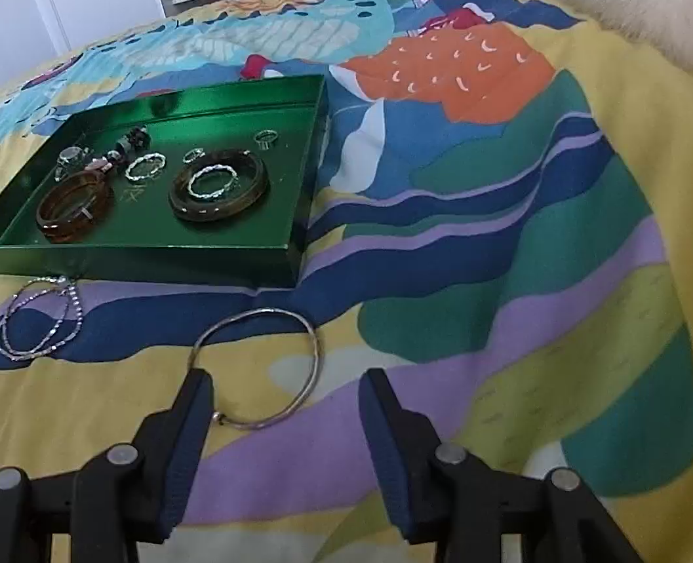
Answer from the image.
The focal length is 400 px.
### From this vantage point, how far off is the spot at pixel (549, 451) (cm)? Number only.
12.4

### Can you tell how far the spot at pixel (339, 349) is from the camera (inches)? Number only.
7.4

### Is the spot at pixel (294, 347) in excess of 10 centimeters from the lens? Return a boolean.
True

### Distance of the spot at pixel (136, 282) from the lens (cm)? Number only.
23.1

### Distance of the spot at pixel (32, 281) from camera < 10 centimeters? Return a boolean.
False

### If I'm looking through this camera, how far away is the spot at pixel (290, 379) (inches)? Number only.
7.3

